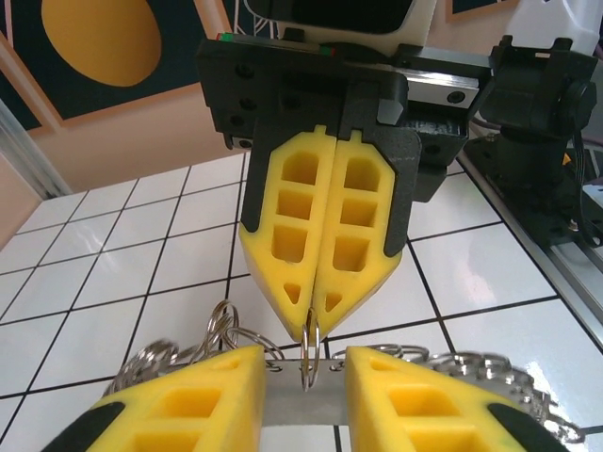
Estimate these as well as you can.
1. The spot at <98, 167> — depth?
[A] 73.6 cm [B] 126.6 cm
A
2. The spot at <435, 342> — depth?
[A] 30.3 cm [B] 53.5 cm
A
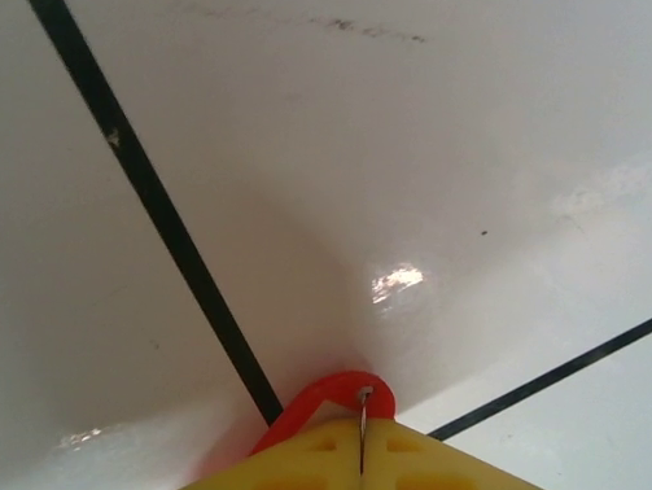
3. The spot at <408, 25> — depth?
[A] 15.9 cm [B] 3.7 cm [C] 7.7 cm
C
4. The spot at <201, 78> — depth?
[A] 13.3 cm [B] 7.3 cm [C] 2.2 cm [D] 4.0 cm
B
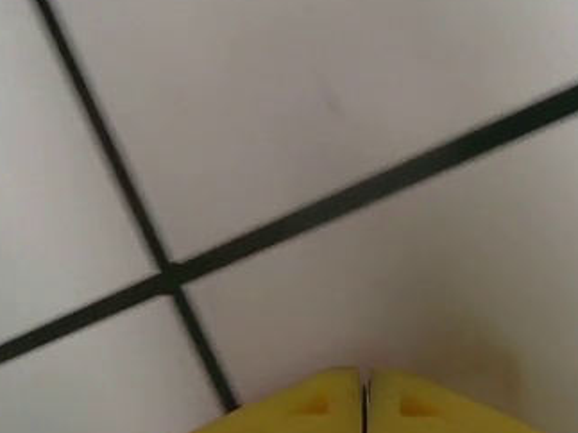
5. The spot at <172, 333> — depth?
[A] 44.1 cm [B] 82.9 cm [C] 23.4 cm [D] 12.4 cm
D
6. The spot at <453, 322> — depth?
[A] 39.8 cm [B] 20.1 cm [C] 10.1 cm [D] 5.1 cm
C
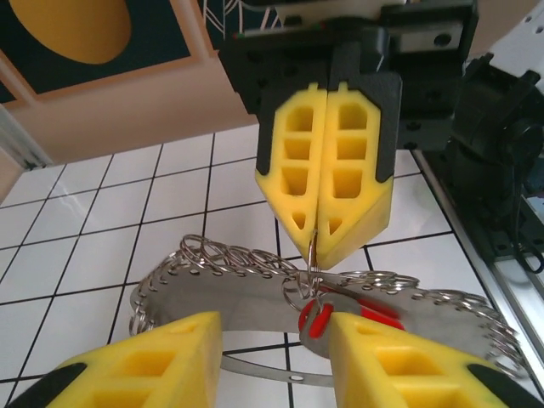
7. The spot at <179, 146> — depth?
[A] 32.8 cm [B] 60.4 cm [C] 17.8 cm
B
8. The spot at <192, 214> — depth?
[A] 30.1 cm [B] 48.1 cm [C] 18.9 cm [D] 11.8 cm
B
